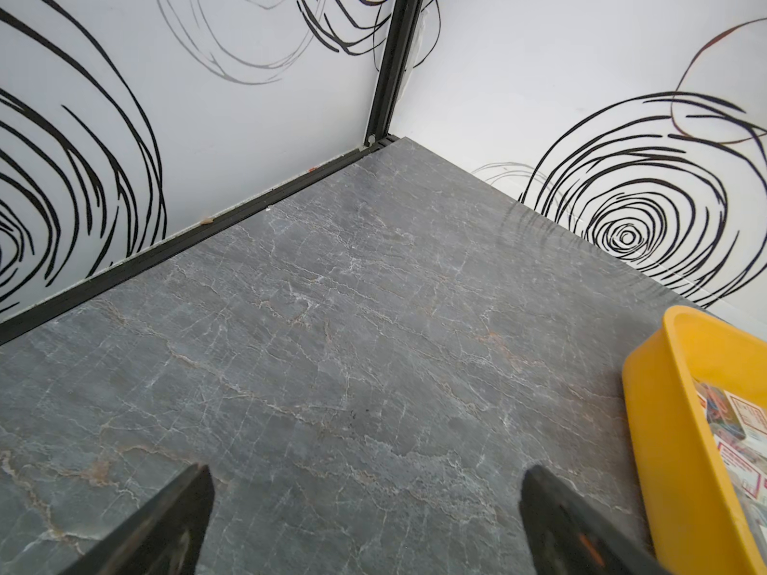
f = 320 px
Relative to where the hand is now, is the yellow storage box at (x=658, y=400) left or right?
right
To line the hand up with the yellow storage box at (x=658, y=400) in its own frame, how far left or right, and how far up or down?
right by 22.5 cm, down by 9.4 cm
